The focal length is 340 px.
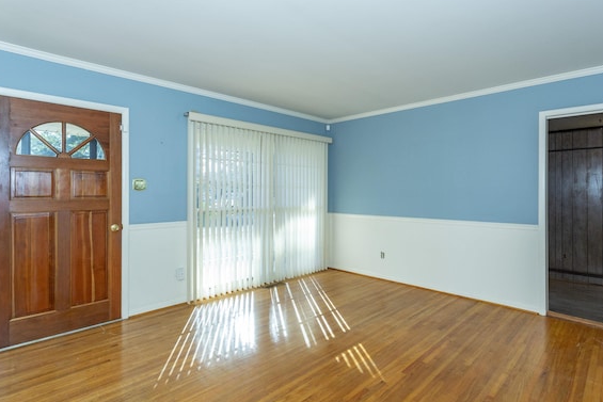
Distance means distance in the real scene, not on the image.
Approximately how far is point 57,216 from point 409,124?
4.53 metres

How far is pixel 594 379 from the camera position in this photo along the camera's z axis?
2467 mm

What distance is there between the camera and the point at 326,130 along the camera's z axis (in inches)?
242

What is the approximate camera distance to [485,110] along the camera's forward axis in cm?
424

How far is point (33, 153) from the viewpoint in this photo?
3.19 metres

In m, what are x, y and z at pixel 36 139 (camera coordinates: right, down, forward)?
(-2.47, -0.58, 3.21)

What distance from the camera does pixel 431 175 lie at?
4.79m

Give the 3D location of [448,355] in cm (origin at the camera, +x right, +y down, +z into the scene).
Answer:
(126, 132, 286)

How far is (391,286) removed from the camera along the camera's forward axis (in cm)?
499

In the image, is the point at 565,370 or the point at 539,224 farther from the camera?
the point at 539,224

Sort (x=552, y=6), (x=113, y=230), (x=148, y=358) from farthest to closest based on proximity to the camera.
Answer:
(x=113, y=230), (x=148, y=358), (x=552, y=6)

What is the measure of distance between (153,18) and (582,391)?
414 centimetres

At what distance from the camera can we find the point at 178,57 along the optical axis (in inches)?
131

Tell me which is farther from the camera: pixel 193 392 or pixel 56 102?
pixel 56 102

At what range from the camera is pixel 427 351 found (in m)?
2.94

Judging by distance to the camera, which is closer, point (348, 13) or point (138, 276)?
point (348, 13)

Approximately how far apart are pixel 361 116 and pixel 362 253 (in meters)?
2.31

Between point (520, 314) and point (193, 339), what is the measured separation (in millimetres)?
3590

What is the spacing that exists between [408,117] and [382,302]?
8.93 ft

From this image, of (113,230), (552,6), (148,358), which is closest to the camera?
(552,6)

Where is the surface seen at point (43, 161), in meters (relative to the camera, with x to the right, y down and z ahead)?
(-2.42, -0.37, 3.23)

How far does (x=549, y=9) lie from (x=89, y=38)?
3673 mm

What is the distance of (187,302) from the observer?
14.0ft
